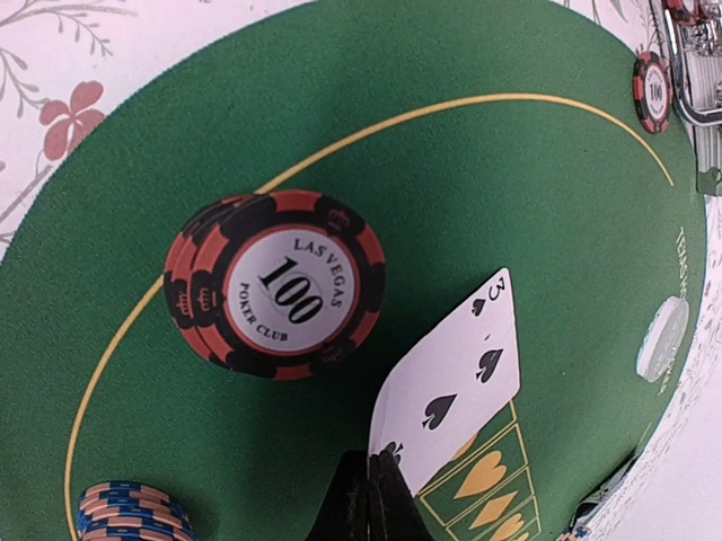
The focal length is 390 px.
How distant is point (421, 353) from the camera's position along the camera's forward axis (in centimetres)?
11.4

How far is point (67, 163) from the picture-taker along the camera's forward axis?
6.5cm

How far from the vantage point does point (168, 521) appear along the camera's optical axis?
87mm

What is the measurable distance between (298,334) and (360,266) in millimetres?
18

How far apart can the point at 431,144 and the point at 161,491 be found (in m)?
0.133

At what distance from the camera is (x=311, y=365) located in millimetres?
80

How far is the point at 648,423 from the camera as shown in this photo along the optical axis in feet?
0.858

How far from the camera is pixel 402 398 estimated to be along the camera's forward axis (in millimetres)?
115

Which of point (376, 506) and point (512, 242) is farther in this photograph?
point (512, 242)

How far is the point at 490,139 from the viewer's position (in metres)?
0.105

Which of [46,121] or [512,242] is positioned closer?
[46,121]

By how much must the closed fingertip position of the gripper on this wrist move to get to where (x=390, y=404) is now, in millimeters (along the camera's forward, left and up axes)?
(20, -7, 11)

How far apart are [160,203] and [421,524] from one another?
0.085 m

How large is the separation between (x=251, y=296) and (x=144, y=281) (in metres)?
0.031

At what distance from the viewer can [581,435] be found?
195 mm

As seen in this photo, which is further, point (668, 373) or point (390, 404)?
point (668, 373)

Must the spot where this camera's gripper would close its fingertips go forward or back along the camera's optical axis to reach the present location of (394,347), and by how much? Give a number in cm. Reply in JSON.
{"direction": "forward", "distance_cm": 1.9}

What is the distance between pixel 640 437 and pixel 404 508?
1.098 feet

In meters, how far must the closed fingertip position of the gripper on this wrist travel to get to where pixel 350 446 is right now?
0.027

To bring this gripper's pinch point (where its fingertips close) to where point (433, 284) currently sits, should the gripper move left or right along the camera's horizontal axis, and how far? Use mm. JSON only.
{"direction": "right", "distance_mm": 19}

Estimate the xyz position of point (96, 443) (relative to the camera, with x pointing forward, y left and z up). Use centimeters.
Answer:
(8.5, 7.7, -5.0)

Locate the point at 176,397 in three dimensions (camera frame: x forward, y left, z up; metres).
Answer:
(0.091, 0.050, -0.034)

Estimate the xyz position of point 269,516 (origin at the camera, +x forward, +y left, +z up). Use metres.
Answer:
(0.116, 0.034, -0.089)

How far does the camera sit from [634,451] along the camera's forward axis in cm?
27.3

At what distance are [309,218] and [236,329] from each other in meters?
0.025

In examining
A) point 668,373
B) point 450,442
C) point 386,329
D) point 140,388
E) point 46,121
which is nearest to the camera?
point 46,121

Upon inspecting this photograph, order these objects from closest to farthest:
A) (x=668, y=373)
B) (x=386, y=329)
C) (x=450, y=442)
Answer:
(x=386, y=329)
(x=450, y=442)
(x=668, y=373)
